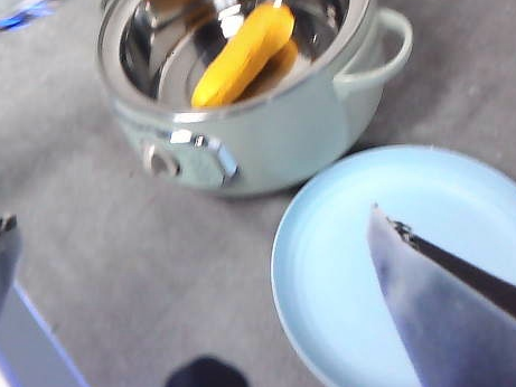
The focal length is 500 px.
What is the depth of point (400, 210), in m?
0.410
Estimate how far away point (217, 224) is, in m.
0.463
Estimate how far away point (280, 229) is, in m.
0.416
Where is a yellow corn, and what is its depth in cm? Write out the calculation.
Location: (245, 53)
Edges: (226, 45), (260, 73)
Size in the image = √((260 - 226)² + (73 - 45)²) = 44 px
Real size ≈ 4.1 cm
Depth = focal length · real size / size in the image = 500 · 4.1 / 44 = 46.6 cm
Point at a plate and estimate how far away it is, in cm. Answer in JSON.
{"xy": [339, 265], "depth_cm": 40.1}
